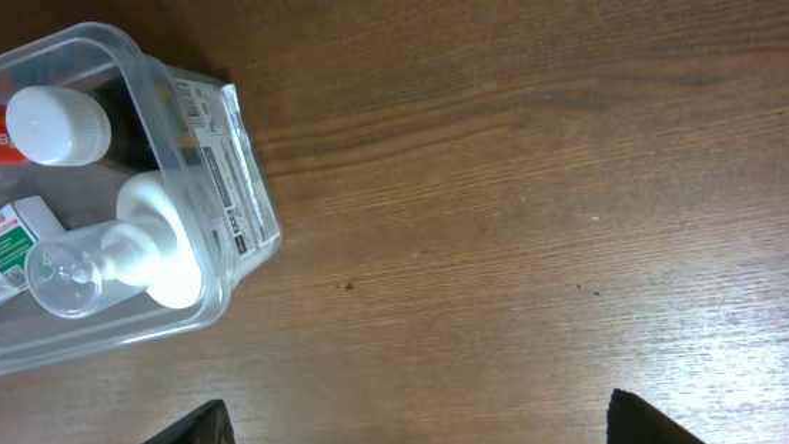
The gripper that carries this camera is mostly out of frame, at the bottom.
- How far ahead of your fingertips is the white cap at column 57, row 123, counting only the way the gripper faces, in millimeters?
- 109 mm
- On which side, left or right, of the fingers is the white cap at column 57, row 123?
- left
